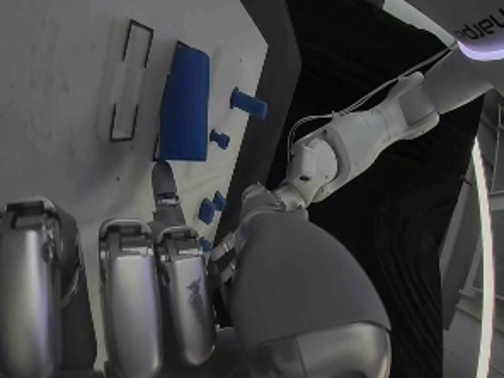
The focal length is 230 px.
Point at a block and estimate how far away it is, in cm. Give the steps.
Position in the image: (183, 101)
Endpoints: (162, 100), (208, 103)
Span in pixels = √((208 − 162)² + (103 − 100)²) = 46 px
True span ≈ 3.0 cm
Depth = focal length × true span ÷ span in pixels = 230 × 3.0 ÷ 46 = 15.0 cm
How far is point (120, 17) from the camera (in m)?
0.104
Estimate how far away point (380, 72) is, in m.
1.057
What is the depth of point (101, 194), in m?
0.142
